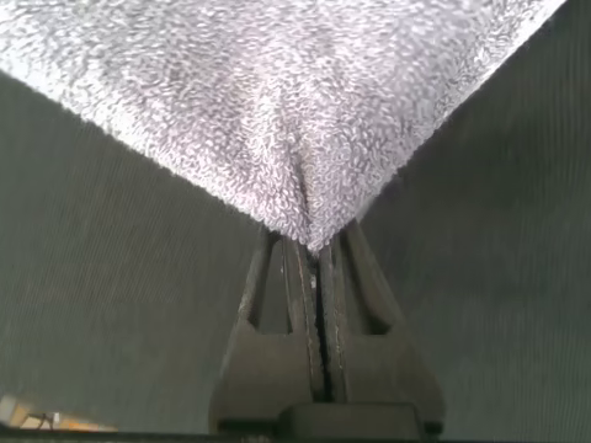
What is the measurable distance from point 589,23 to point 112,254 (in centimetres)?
17.9

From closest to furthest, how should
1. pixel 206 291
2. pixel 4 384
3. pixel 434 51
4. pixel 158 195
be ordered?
pixel 434 51 < pixel 158 195 < pixel 206 291 < pixel 4 384

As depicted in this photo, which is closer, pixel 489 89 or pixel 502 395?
pixel 489 89

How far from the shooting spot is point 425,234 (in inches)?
6.07

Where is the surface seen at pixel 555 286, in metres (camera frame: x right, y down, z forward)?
(0.105, 0.026, 0.166)

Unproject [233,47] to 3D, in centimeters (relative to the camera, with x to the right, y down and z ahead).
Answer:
(-1.9, -5.3, 12.0)

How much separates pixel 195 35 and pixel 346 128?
5.4 cm

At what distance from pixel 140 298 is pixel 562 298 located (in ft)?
0.578

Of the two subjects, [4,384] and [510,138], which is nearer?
[510,138]

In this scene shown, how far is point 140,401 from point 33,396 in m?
0.057

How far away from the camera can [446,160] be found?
0.141 meters

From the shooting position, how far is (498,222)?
0.152 metres

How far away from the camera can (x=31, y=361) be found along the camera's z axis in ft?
0.615

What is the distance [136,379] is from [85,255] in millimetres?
74

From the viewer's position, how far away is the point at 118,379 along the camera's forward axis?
0.193 metres

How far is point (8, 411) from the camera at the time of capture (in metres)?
0.205

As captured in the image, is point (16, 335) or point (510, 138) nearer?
point (510, 138)

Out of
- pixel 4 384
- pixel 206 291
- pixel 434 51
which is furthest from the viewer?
pixel 4 384

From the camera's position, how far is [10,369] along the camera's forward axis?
0.190 meters

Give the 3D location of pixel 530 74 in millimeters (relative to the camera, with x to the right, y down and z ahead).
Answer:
(72, -45, 127)

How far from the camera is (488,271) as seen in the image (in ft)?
0.532

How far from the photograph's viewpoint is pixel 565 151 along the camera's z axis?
0.457 ft

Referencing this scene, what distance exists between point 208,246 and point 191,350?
5.8cm
